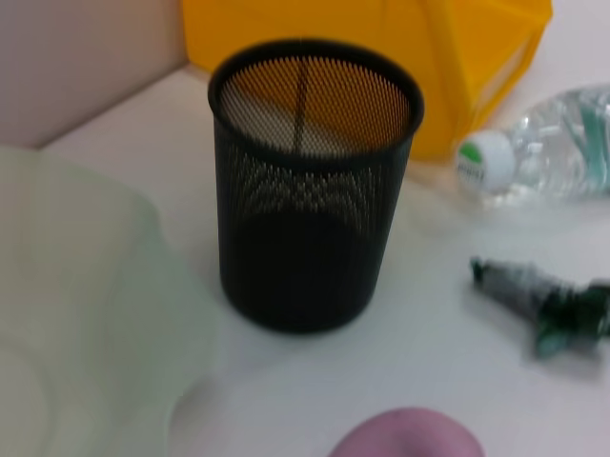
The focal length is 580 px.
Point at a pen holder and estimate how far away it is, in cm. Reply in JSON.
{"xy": [306, 189], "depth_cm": 20.7}
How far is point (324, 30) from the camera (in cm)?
33.8
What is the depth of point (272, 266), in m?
0.239
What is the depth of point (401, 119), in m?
0.238
